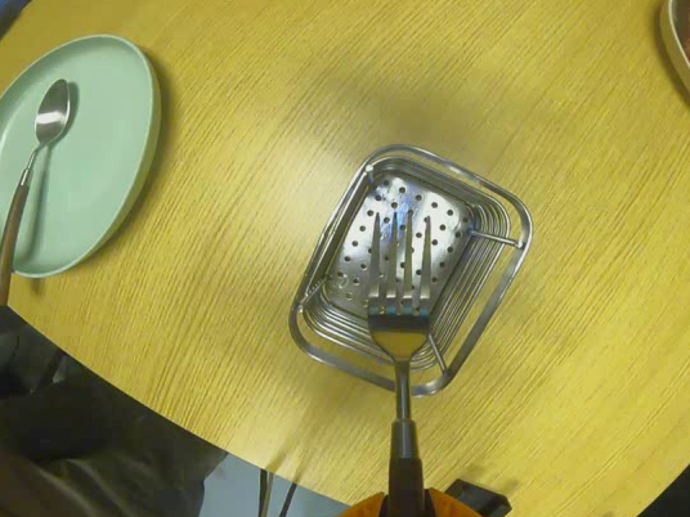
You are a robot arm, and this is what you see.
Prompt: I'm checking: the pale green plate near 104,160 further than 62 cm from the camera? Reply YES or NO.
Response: NO

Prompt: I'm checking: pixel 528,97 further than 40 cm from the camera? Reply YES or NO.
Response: NO

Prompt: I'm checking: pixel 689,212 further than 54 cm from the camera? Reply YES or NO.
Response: NO

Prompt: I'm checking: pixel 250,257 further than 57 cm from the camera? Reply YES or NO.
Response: NO

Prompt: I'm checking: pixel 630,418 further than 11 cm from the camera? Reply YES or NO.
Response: YES

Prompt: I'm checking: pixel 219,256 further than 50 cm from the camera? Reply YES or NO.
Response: NO

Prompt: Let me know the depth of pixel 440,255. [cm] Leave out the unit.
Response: 26

